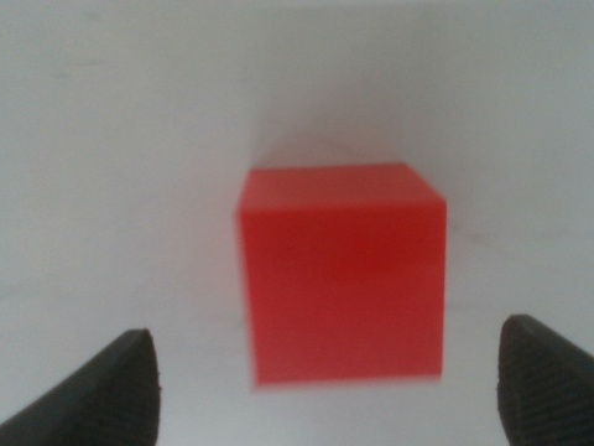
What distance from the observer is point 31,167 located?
0.544 ft

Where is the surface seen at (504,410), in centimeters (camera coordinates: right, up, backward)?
(4.3, -3.9, -11.6)

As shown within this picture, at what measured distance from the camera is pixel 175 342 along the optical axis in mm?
185

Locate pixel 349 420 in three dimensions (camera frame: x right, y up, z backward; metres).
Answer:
(0.019, -0.070, -0.199)

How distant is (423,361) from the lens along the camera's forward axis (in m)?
0.148

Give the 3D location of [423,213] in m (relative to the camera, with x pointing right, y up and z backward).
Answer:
(0.031, 0.002, -0.137)

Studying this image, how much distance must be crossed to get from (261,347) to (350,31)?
92mm

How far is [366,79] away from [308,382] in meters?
0.087

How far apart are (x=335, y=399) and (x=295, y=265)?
0.081m

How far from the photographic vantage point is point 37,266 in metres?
0.175

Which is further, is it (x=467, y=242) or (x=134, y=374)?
(x=467, y=242)

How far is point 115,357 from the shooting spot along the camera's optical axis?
0.338 ft

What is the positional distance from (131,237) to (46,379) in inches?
2.26

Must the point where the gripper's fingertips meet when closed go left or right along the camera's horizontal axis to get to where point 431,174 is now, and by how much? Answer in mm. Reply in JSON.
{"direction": "right", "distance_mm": 34}

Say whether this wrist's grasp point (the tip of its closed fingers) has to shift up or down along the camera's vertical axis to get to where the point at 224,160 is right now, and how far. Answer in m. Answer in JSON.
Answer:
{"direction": "up", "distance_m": 0.050}

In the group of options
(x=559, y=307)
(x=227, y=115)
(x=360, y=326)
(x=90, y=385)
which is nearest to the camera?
(x=90, y=385)

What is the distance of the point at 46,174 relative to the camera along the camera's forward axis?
6.56 inches

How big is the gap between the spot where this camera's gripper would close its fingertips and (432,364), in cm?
4.2

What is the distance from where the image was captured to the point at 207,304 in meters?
0.182

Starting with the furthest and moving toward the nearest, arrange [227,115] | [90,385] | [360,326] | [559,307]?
[559,307], [227,115], [360,326], [90,385]

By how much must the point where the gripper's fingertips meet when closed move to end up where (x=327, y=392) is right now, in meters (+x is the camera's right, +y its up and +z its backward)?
(0.002, -0.028, -0.076)

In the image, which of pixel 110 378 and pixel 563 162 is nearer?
pixel 110 378

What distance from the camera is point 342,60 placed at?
0.163 meters

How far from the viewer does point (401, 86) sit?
0.166m

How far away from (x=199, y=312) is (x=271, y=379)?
0.049 m

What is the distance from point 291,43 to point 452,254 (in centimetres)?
8.3
